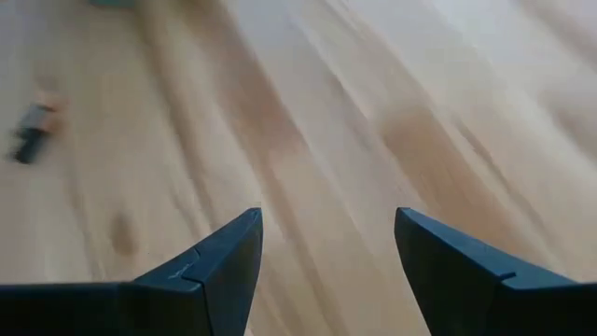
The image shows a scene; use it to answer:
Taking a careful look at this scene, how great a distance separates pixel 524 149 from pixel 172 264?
20.5 cm

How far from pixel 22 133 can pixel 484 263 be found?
340 millimetres

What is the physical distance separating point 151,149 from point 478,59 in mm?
251

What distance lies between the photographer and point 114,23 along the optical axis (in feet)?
0.97

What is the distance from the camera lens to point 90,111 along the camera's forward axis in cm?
26.6

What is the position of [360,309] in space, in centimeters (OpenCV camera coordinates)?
(3.3, 8.2, 17.5)

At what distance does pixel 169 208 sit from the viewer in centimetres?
22.0

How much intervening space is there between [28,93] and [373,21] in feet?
1.07

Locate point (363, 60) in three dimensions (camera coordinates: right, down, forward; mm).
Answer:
(44, -81, 226)

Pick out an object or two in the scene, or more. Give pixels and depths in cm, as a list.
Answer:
- battery [36, 129]: 25.5 cm

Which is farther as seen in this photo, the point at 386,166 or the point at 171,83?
the point at 171,83

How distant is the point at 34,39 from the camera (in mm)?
312

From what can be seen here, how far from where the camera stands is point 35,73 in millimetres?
296

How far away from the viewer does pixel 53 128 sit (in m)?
0.26

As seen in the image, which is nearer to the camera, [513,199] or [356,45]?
[513,199]

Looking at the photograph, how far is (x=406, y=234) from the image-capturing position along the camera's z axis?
0.10 meters

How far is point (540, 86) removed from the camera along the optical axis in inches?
7.63

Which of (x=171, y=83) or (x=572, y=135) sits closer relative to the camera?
(x=572, y=135)
